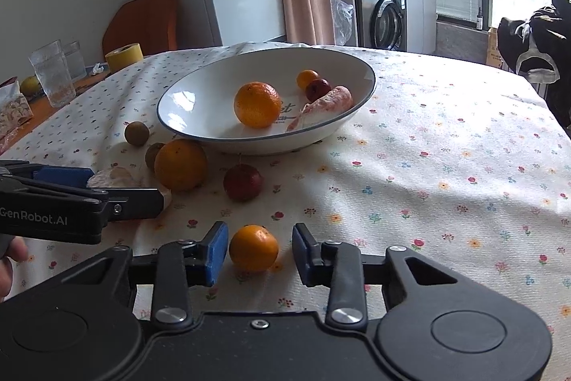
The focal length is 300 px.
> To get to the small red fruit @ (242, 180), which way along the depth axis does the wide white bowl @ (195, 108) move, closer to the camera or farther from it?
closer
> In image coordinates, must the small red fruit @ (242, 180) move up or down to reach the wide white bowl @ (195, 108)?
up
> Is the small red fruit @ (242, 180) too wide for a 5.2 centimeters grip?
no
